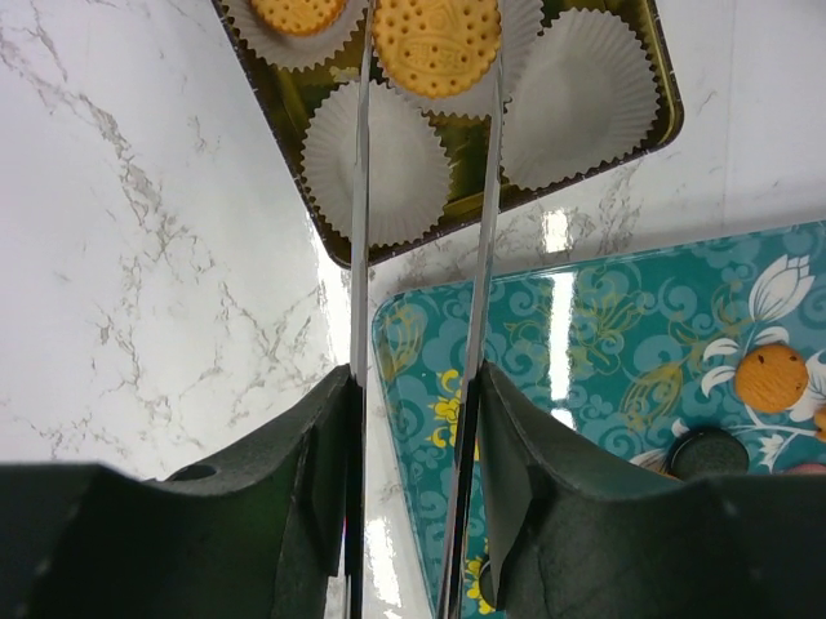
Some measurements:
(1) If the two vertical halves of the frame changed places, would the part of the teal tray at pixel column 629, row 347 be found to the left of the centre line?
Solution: yes
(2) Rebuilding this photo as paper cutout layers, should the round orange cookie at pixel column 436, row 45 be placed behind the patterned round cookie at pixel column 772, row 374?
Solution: no
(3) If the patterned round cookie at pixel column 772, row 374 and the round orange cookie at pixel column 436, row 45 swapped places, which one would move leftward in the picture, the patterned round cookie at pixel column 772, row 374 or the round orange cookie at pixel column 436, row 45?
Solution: the patterned round cookie
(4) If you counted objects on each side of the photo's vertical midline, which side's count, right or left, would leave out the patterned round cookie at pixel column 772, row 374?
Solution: left
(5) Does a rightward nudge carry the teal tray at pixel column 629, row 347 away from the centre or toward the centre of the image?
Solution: away from the centre
